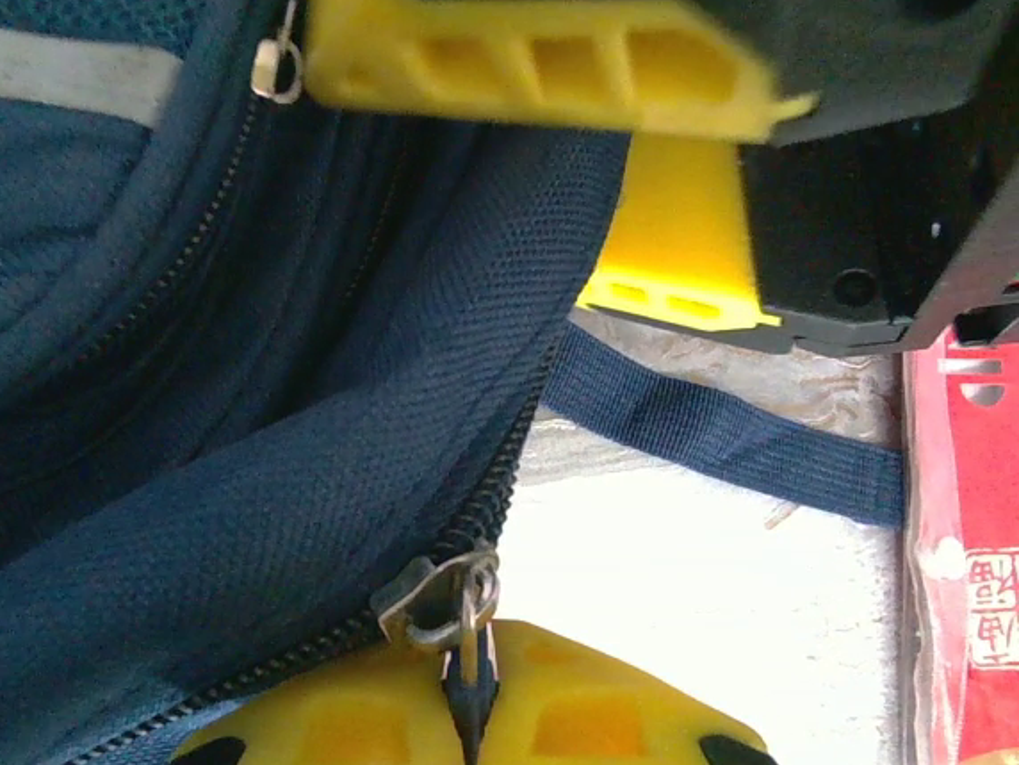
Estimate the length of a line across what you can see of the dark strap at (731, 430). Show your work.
Actual span: about 2.3 cm
Opposite edges: (714, 476), (743, 401)
Apparent span = sqrt((743 - 714)^2 + (476 - 401)^2) = 80 px
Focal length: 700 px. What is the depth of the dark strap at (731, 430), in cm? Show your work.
Depth = focal length * actual span / apparent span = 700 * 2.3 / 80 = 20.1 cm
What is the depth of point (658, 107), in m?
0.066
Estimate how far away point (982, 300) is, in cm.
9.1
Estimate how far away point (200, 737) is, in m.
0.064
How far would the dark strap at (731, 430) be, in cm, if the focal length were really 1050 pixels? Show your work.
Depth = focal length * actual span / apparent span = 1050 * 2.3 / 80 = 30.2 cm
